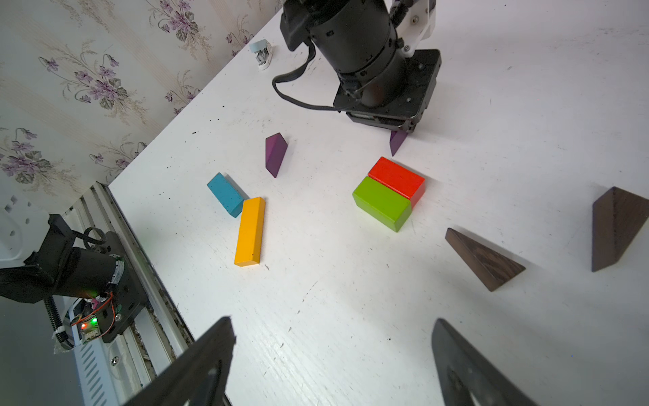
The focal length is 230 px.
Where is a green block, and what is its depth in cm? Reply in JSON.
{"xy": [381, 202], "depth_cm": 25.6}
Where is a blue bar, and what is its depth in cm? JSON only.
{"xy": [224, 193], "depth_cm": 36.5}
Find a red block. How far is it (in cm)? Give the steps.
Position in the image: (395, 175)
Endpoints: (376, 163), (418, 192)
Span in the image = √((418 - 376)² + (192 - 163)²) = 51 px
Physical span ≈ 6.0 cm
Depth = focal length · physical span / span in the image = 230 · 6.0 / 51 = 27.1 cm
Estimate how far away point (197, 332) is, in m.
0.287
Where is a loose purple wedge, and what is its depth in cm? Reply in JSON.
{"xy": [275, 154], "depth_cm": 36.2}
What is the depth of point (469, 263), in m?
0.218
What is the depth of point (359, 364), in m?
0.218
